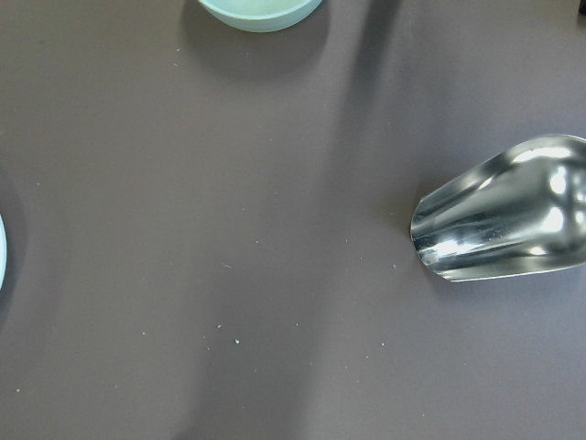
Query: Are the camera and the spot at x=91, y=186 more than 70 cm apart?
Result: no
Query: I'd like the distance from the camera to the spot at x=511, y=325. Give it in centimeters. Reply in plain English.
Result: The photo places the spot at x=511, y=325 at a depth of 33.0 cm.
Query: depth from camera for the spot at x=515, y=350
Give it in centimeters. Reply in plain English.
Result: The distance from the camera to the spot at x=515, y=350 is 32.8 cm.
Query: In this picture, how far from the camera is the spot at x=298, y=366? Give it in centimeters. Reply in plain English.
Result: The spot at x=298, y=366 lies at roughly 33.9 cm from the camera.
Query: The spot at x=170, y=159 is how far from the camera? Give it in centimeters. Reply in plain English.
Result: By my estimate, the spot at x=170, y=159 is 36.9 cm from the camera.
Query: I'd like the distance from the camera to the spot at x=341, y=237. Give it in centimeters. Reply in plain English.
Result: The camera is separated from the spot at x=341, y=237 by 34.9 cm.
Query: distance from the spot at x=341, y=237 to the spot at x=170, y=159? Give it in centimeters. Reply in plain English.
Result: The estimated distance from the spot at x=170, y=159 to the spot at x=341, y=237 is 16.3 cm.
